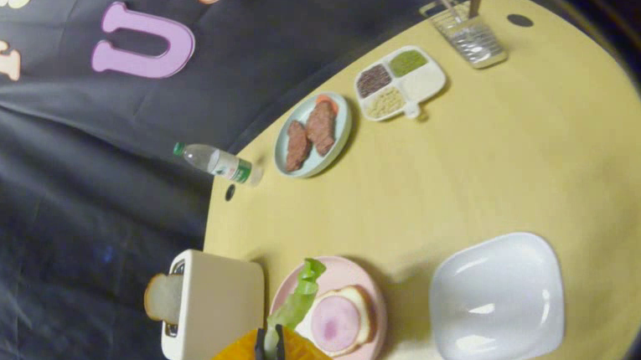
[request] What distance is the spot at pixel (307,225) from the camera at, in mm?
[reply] 464 millimeters
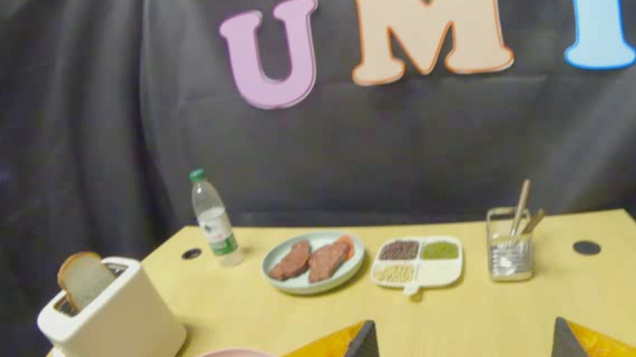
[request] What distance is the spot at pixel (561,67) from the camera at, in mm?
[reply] 610 millimeters
